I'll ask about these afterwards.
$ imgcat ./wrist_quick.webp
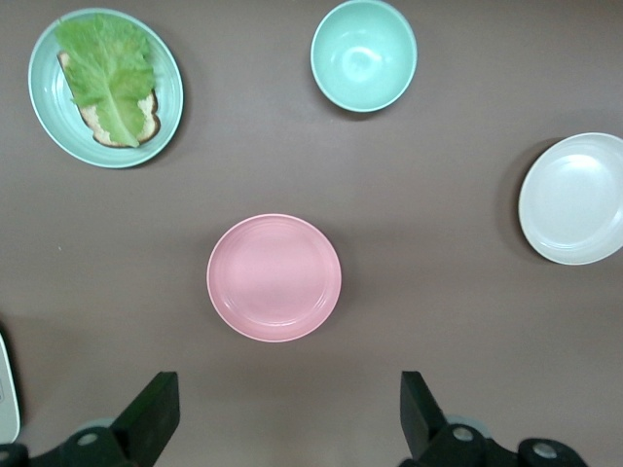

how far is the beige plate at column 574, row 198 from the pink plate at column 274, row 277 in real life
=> 46.9 centimeters.
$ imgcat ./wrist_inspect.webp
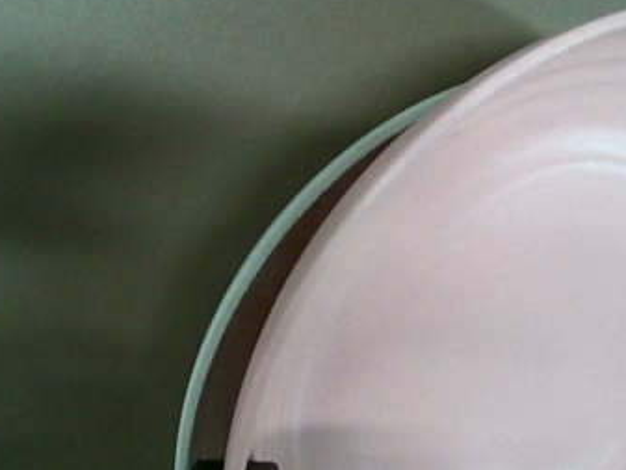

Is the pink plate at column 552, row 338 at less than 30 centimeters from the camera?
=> Yes.
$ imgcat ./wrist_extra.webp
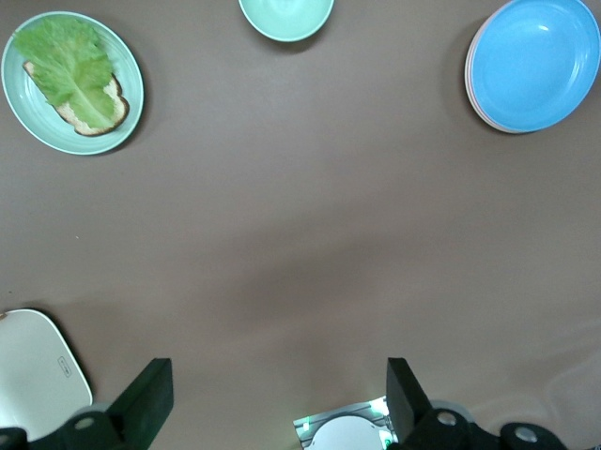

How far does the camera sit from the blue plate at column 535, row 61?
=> 57.3 centimeters.
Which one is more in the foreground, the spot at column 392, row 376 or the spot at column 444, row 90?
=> The spot at column 392, row 376.
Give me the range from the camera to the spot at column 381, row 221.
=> 63.4 centimeters.
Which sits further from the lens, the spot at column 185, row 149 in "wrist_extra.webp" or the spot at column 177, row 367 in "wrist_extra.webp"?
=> The spot at column 177, row 367 in "wrist_extra.webp".
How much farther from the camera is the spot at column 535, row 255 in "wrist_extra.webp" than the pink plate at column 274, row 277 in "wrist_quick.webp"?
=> 8.8 centimeters.
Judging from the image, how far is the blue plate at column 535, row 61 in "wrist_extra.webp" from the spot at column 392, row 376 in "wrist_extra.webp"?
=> 63.7 centimeters.
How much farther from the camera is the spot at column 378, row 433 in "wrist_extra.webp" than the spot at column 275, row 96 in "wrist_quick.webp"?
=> 18.6 centimeters.
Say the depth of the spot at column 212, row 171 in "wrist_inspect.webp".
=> 17.1 centimeters.
